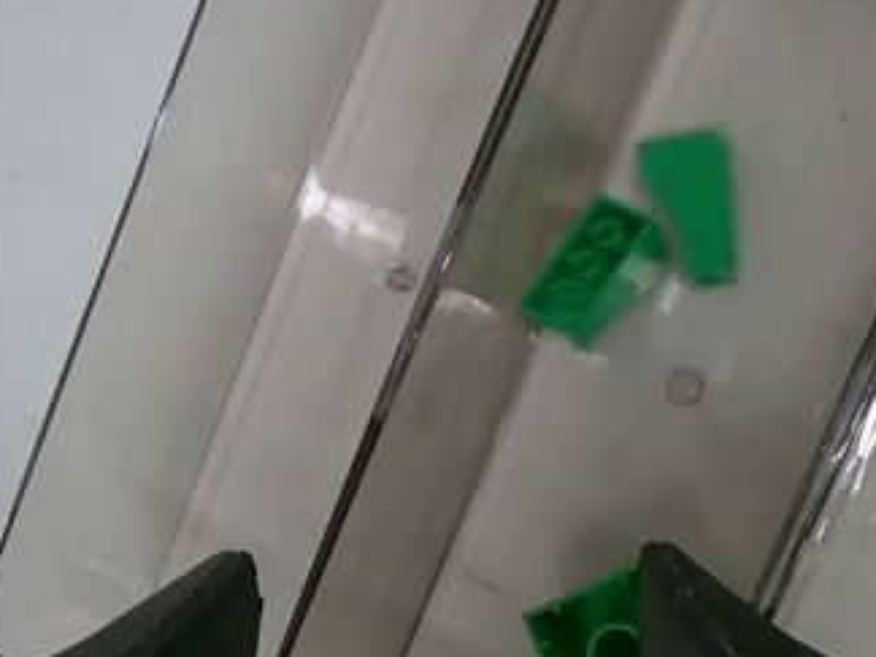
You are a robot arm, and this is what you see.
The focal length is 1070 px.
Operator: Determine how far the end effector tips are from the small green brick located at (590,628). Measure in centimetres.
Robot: 8.5 centimetres
